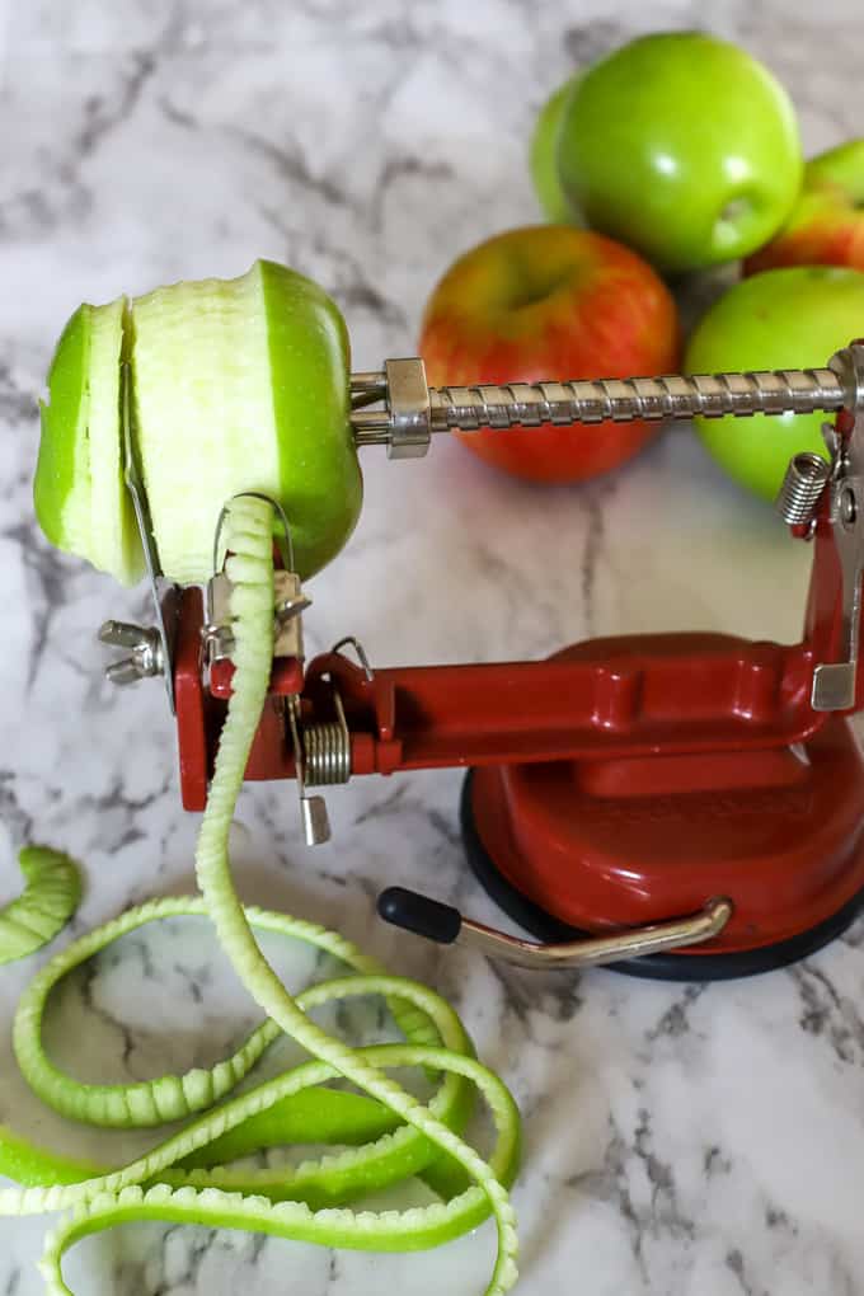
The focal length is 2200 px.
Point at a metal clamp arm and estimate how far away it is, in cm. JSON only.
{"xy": [546, 954], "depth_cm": 55.9}
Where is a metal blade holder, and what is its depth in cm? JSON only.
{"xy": [281, 647], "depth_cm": 50.7}
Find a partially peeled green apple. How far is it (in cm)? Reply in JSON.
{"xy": [200, 422], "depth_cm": 50.3}
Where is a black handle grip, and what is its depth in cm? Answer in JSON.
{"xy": [419, 914], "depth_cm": 54.5}
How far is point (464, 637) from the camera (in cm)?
67.6
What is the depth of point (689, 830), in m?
0.58
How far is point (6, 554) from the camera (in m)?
0.69
